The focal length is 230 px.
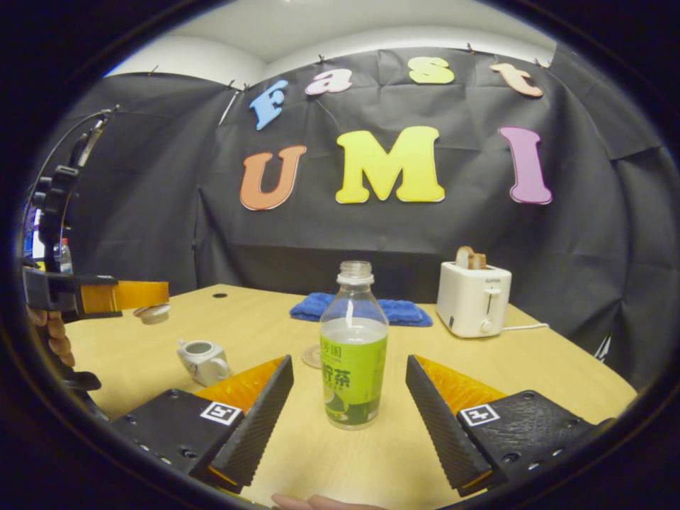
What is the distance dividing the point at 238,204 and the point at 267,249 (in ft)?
1.050

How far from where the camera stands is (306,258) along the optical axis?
0.813 metres

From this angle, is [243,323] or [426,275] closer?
[243,323]

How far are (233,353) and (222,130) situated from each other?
1421 mm

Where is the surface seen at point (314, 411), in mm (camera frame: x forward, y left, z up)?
(220, 37, -224)

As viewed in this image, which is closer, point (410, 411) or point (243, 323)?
point (410, 411)

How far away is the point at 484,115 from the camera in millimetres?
516

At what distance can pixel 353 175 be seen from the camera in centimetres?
73.7

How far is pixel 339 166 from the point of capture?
76.4cm

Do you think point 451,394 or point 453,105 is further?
point 453,105

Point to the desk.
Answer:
[536, 355]

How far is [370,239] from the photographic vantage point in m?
0.714

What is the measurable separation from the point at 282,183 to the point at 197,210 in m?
0.616

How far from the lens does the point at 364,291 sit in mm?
195

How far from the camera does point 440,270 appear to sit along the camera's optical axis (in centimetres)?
63.4

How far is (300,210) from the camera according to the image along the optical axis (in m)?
0.829

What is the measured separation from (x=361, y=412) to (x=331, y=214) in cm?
68.8

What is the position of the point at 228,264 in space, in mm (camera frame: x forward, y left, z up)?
(997, 537, -49)

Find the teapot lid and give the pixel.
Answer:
(151, 313)
